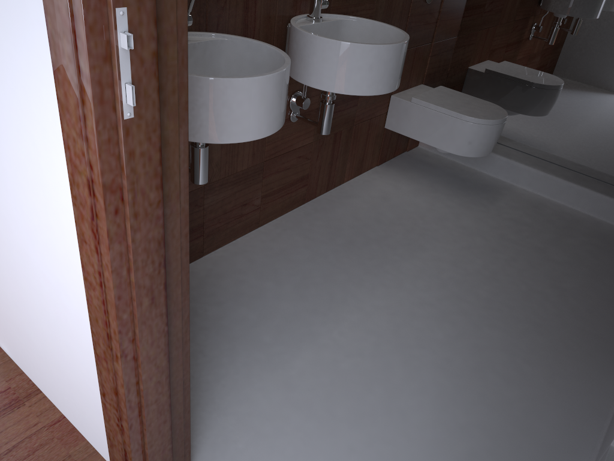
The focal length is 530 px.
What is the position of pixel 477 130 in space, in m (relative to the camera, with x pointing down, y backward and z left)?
(-0.47, -2.53, -0.81)

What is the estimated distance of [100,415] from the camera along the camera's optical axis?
1237 mm

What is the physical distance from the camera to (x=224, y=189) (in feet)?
6.60

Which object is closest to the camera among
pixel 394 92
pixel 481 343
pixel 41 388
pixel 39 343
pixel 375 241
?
pixel 39 343

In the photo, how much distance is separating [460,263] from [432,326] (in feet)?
1.49

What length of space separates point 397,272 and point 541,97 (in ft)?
4.74

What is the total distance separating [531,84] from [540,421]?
1.92 metres

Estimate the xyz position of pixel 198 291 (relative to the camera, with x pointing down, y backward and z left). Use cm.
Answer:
(22, -192, 39)

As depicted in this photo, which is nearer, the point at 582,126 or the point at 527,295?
the point at 527,295

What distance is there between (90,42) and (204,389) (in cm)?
116

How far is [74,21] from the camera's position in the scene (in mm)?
616

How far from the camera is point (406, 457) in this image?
1.45 metres

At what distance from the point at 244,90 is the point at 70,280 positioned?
0.58 m

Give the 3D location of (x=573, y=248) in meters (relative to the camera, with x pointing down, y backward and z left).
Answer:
(0.08, -2.47, -1.24)

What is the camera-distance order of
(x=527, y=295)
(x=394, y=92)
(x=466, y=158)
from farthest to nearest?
(x=466, y=158) > (x=394, y=92) > (x=527, y=295)

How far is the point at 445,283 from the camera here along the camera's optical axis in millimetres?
2126

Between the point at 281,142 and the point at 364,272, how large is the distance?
24.6 inches

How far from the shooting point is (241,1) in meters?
1.68

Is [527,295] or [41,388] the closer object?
[41,388]

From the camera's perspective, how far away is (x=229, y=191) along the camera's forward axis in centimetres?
204

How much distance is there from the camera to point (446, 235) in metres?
2.44

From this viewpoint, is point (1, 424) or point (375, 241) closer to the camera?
point (1, 424)

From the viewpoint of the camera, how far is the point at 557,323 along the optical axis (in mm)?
2000
